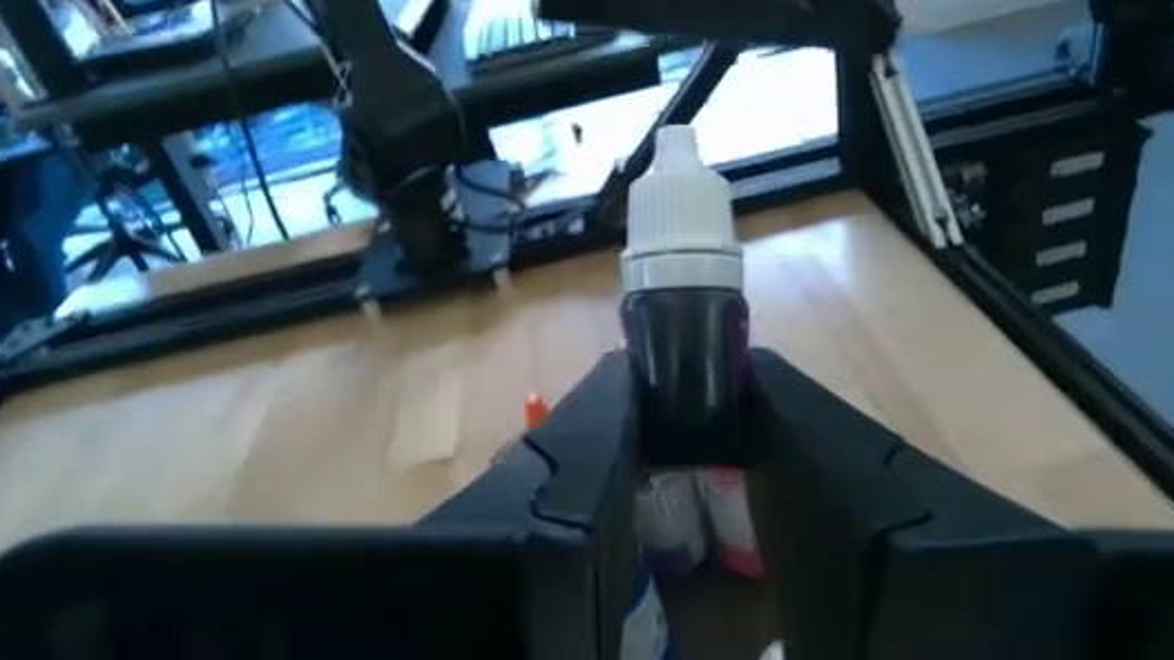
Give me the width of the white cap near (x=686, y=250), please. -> ~15 mm.
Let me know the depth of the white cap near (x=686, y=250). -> ~100 mm.
